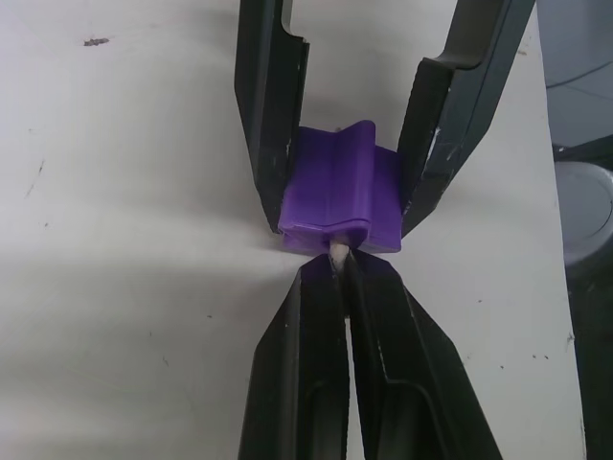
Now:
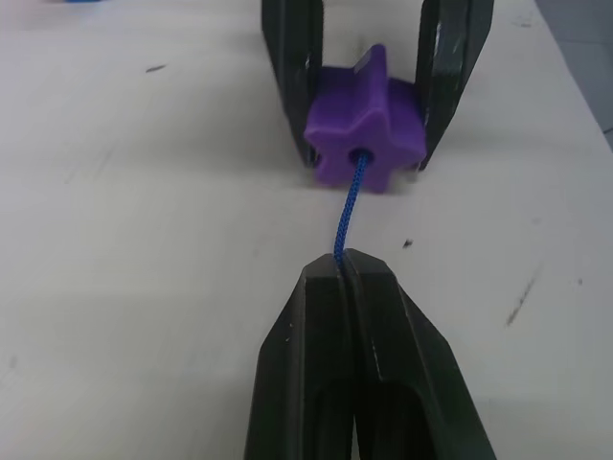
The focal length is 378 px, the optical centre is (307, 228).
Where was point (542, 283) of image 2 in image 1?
[474, 370]
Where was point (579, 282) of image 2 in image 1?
[504, 370]
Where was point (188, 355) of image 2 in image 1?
[145, 434]
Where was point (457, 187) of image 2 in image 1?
[418, 261]
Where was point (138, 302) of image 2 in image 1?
[91, 374]
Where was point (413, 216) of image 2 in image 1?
hidden
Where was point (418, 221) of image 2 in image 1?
hidden
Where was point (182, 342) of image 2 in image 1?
[139, 420]
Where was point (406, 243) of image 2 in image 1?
hidden
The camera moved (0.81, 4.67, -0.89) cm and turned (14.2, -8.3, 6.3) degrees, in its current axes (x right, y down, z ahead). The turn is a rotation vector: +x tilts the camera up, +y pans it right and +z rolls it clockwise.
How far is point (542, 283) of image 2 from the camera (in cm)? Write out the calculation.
In image 1: (474, 370)
Lens distortion: small
With the camera's turn undone = (474, 370) rotated by (-14.2, 8.3, -6.3) degrees = (599, 482)
Disparity in y = 482 - 283 = 199 px
Pixels from centre = 482 - 228 = 254 px
Depth = (focal length * move down - pixels from centre * move ahead) / disparity = (378 * 4.67 - 254 * (-0.89)) / 199 = (1765.26 - (-226.06)) / 199 = 1991.32 / 199 = 10.0 cm
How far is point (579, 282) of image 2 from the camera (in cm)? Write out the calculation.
In image 1: (504, 370)
Lens distortion: small
With the camera's turn undone = (504, 370) rotated by (-14.2, 8.3, -6.3) degrees = (640, 480)
Disparity in y = 480 - 282 = 198 px
Pixels from centre = 480 - 228 = 252 px
Depth = (focal length * move down - pixels from centre * move ahead) / disparity = (378 * 4.67 - 252 * (-0.89)) / 198 = (1765.26 - (-224.28)) / 198 = 1989.54 / 198 = 10.0 cm
